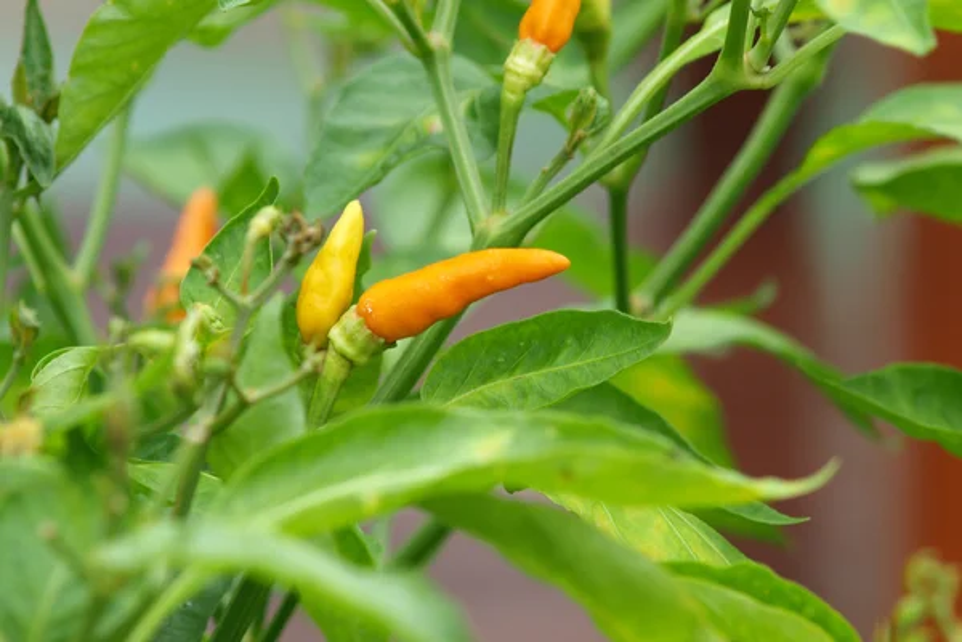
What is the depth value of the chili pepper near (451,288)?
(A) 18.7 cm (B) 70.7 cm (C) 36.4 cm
C
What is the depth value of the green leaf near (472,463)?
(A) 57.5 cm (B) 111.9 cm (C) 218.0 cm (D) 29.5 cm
D
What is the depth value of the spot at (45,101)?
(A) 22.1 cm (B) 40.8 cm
B
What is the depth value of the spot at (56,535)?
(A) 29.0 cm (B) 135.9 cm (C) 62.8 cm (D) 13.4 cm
A
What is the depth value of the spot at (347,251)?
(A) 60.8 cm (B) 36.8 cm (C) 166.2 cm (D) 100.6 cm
B
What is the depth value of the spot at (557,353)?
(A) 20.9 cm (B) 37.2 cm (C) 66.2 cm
B
